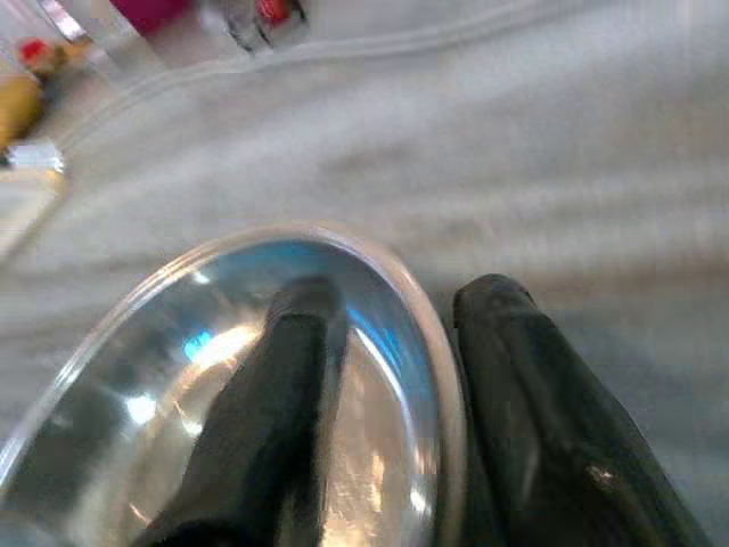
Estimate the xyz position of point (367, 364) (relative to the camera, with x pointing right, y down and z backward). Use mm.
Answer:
(0, 25, -123)

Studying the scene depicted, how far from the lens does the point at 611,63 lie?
135mm

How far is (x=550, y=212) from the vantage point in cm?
11.6

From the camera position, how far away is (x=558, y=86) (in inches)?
5.51

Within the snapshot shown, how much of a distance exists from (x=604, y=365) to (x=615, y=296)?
0.052 feet

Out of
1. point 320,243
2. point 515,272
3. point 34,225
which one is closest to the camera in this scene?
point 515,272

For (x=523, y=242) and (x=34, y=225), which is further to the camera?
(x=34, y=225)

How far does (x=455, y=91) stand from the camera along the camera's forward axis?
16.3cm

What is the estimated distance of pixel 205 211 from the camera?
0.20 meters

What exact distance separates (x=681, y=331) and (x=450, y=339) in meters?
0.04

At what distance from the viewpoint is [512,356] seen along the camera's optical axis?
2.73 inches

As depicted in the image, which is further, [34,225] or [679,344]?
[34,225]

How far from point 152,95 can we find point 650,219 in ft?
1.07

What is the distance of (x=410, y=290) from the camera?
0.336ft

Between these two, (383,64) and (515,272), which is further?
(383,64)

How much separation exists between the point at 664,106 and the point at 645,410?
8.0 cm

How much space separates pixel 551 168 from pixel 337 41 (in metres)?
0.15

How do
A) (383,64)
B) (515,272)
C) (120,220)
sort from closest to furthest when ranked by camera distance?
(515,272) → (383,64) → (120,220)

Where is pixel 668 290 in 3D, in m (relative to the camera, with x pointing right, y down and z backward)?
(0.061, 0.004, -0.093)

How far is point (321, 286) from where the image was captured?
0.376 feet

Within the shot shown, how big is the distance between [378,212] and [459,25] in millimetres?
95

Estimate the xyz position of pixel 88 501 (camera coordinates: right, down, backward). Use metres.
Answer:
(-0.089, 0.074, -0.148)

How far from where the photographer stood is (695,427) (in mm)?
79
